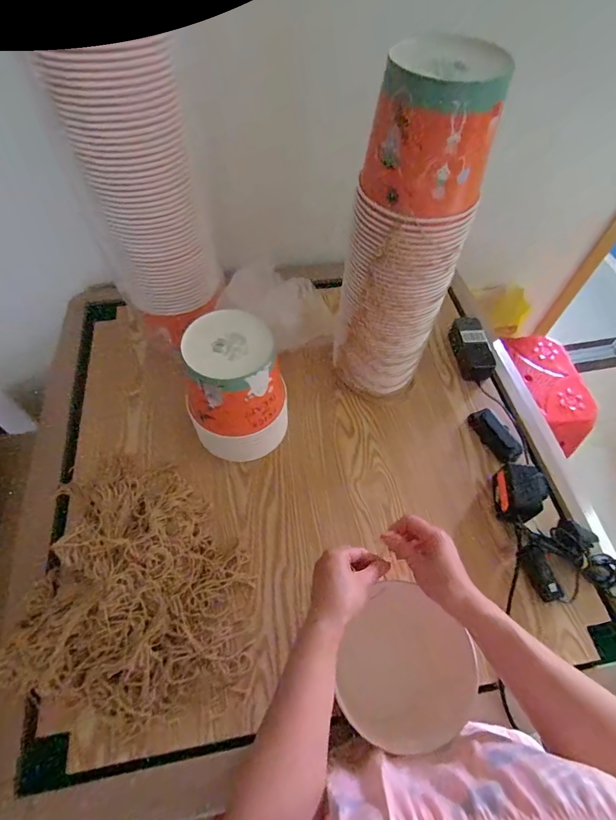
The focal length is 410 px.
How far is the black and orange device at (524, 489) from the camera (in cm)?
66.3
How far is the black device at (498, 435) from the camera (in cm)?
74.6
